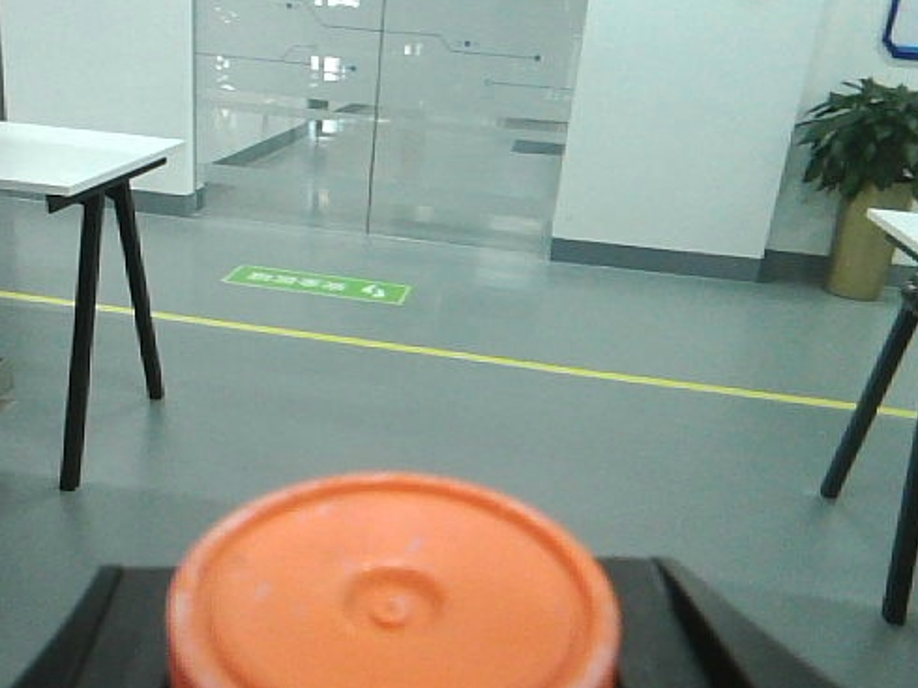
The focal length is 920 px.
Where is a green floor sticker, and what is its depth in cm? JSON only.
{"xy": [315, 287], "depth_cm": 380.2}
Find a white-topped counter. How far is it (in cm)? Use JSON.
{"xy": [77, 156], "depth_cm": 218.4}
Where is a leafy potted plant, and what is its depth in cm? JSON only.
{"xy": [881, 160], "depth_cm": 396.2}
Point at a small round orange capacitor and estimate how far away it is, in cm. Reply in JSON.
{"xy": [392, 615], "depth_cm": 8.3}
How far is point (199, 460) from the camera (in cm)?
235.1
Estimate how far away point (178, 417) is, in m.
2.58
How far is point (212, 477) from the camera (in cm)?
227.5
